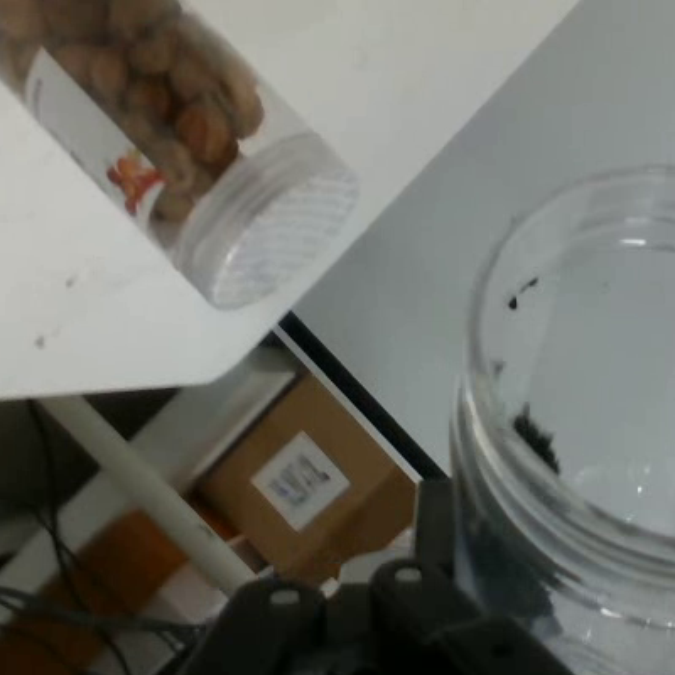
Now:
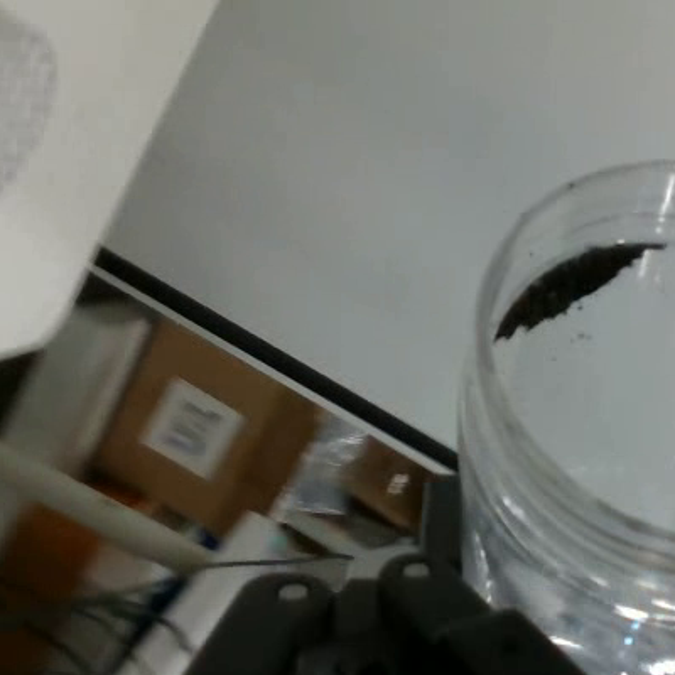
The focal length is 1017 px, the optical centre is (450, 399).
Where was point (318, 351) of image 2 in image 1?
[441, 449]
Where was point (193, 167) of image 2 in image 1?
[381, 250]
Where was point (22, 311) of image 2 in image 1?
[206, 350]
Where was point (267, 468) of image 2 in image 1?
[357, 541]
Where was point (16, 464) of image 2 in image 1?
[136, 471]
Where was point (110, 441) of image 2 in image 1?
[221, 471]
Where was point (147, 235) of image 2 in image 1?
[321, 298]
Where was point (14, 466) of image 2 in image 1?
[134, 472]
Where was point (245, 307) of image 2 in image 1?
[387, 388]
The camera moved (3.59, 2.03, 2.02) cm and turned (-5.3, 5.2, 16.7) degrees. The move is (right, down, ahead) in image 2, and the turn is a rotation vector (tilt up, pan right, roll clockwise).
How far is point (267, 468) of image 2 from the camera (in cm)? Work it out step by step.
Same point in image 1: (357, 541)
Lens distortion: small
With the camera's turn undone = (357, 541) rotated by (5.3, -5.2, -16.7) degrees = (297, 482)
Parallax in x = 297 - 267 = 30 px
Pixels from centre = 297 - 450 = -153 px
Depth = (focal length * move right - pixels from centre * move ahead) / parallax = (1017 * 3.59 - (-153) * 2.02) / 30 = (3651.03 - (-309.06)) / 30 = 3960.09 / 30 = 132.0 cm
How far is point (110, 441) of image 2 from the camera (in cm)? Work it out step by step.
Same point in image 1: (221, 471)
Lens distortion: small
With the camera's turn undone = (221, 471) rotated by (5.3, -5.2, -16.7) degrees = (142, 456)
Parallax in x = 142 - 110 = 32 px
Pixels from centre = 142 - 450 = -308 px
Depth = (focal length * move right - pixels from centre * move ahead) / parallax = (1017 * 3.59 - (-308) * 2.02) / 32 = (3651.03 - (-622.16)) / 32 = 4273.19 / 32 = 133.5 cm
